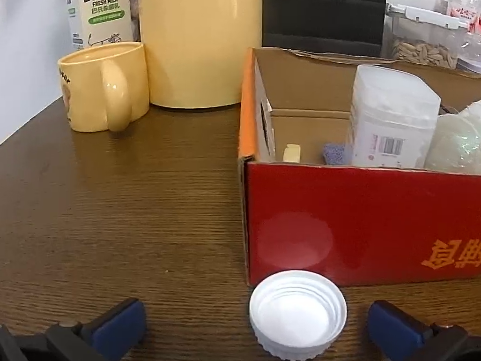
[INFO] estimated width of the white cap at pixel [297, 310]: 40 mm.
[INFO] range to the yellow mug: 266 mm.
